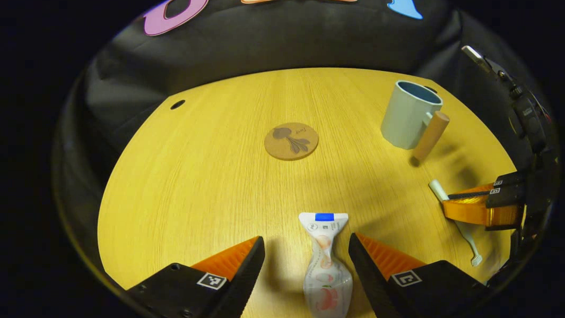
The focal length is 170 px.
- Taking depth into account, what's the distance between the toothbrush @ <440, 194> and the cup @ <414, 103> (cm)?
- around 14.6 centimeters
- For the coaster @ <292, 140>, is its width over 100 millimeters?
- no
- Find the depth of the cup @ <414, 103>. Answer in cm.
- around 17.2 centimeters
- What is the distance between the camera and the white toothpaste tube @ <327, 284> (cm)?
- around 12.0 centimeters
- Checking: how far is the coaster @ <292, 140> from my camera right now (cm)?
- around 25.7 centimeters
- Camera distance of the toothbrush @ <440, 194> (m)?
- around 0.179 meters
